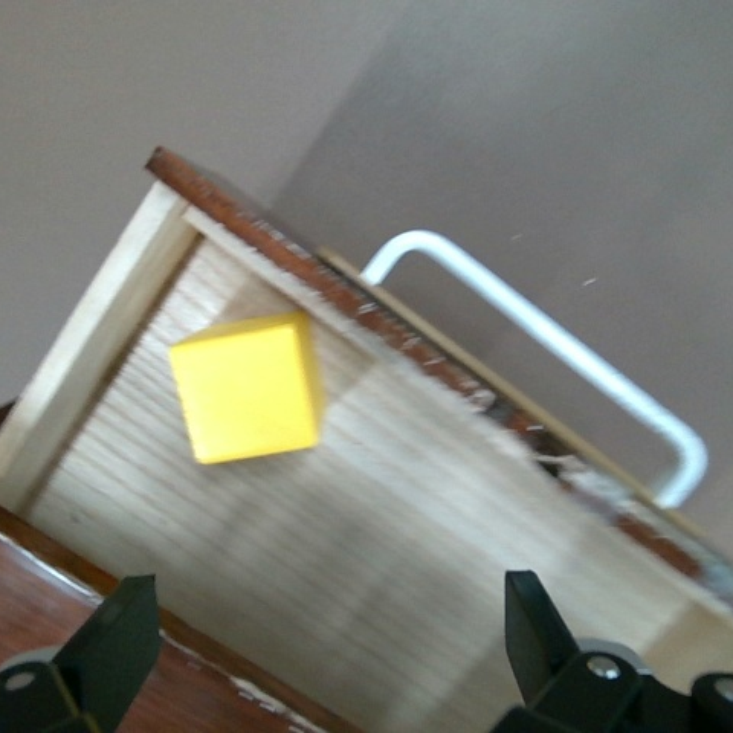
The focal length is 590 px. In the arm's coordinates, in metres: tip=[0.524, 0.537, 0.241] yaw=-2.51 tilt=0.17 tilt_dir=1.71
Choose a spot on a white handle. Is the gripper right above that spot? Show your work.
White handle: at (443, 251)
Spot straight below the gripper: (364, 430)
Gap right in the picture ≈ 0.034 m
Gap up in the picture ≈ 0.084 m
Picture right, in the arm's axes = (cos(yaw), sin(yaw)) = (cos(-2.51), sin(-2.51)) = (-0.807, -0.590)
Picture up, in the arm's axes = (-sin(yaw), cos(yaw)) = (0.590, -0.807)
Move = gap right × picture right + gap up × picture up = 0.034 × (-0.807, -0.590) + 0.084 × (0.590, -0.807) = (0.022, -0.088) m
Target = tip + move = (0.524, 0.537) + (0.022, -0.088) = (0.546, 0.449) m
Length of the move = √(0.022² + (-0.088)²) = 0.091 m
Lined up (within 0.02 m)? 0.091 ≥ 0.02, so no
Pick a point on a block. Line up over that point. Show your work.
Block: at (249, 385)
Spot straight below the gripper: (364, 430)
Gap right in the picture ≈ -0.038 m
Gap up in the picture ≈ 0.038 m
Picture right, in the arm's axes = (cos(yaw), sin(yaw)) = (cos(-2.51), sin(-2.51)) = (-0.807, -0.590)
Picture up, in the arm's axes = (-sin(yaw), cos(yaw)) = (0.590, -0.807)
Move = gap right × picture right + gap up × picture up = -0.038 × (-0.807, -0.590) + 0.038 × (0.590, -0.807) = (0.053, -0.008) m
Target = tip + move = (0.524, 0.537) + (0.053, -0.008) = (0.577, 0.529) m
Length of the move = √(0.053² + (-0.008)²) = 0.054 m
Lined up already (within 0.02 m)? 0.054 ≥ 0.02, so no
